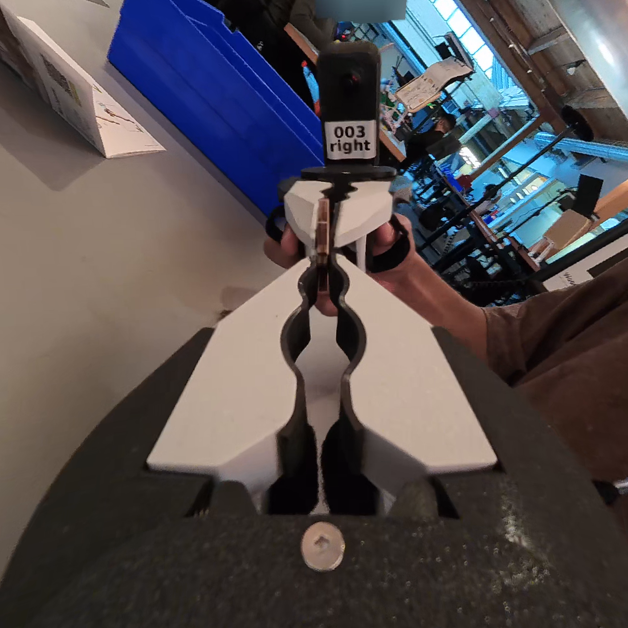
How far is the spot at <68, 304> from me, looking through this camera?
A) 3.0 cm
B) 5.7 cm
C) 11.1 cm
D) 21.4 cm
D
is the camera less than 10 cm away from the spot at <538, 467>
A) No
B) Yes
B
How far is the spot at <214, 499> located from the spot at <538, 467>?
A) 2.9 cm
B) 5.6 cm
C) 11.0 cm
B
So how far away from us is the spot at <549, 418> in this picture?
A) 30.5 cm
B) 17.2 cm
A
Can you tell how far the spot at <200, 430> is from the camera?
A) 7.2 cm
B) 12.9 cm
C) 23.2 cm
A
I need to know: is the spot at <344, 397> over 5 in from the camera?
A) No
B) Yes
A
